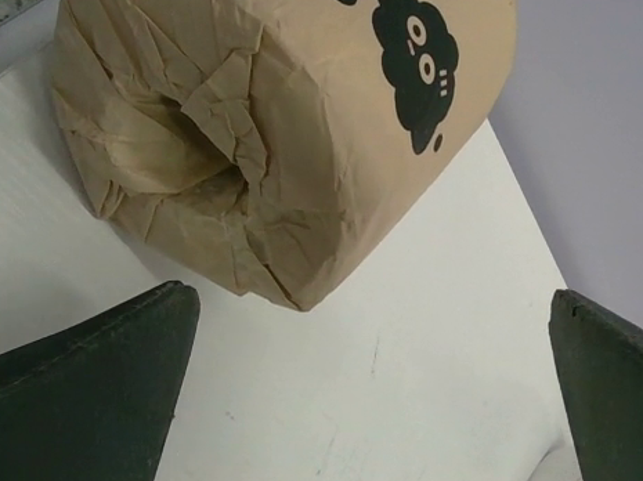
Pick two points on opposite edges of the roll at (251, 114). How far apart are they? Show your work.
Physical size ~ 14.4 cm
Edge pixels: (74, 160), (513, 47)
Size in the image = sqrt((513 - 74)**2 + (160 - 47)**2) = 453 px
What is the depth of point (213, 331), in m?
0.226
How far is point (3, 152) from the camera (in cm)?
17.4
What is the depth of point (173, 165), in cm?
16.8
